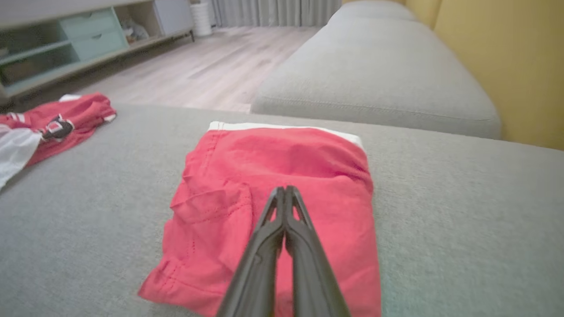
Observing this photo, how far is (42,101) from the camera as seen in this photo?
1508 millimetres

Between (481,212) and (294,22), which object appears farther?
(294,22)

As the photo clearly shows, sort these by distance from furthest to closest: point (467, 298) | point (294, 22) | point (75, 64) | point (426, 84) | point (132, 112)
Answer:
point (294, 22), point (75, 64), point (426, 84), point (132, 112), point (467, 298)

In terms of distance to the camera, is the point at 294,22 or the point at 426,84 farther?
the point at 294,22

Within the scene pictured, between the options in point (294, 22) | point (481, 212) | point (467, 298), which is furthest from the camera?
point (294, 22)

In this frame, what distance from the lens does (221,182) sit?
0.543ft

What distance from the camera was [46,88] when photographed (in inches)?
67.37

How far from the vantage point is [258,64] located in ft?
5.95

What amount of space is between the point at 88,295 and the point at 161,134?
223mm

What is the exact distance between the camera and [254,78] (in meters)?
1.58

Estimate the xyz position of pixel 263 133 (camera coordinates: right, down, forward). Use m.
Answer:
(-0.017, -0.038, 0.193)

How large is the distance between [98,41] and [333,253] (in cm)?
239.8

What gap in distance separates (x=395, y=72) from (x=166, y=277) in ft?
1.93

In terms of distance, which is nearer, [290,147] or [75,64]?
[290,147]

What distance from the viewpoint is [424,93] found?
0.44 m

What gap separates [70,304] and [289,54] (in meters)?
2.21

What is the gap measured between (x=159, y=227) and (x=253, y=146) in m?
0.11

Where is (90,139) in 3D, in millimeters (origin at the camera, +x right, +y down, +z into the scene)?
(-289, -55, 318)

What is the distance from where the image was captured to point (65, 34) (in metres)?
1.43

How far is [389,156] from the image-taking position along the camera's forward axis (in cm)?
25.2

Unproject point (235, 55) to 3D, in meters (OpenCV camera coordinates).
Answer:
(-0.454, -1.153, 2.060)

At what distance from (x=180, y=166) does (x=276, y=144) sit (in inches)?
5.18

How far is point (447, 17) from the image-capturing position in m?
0.93
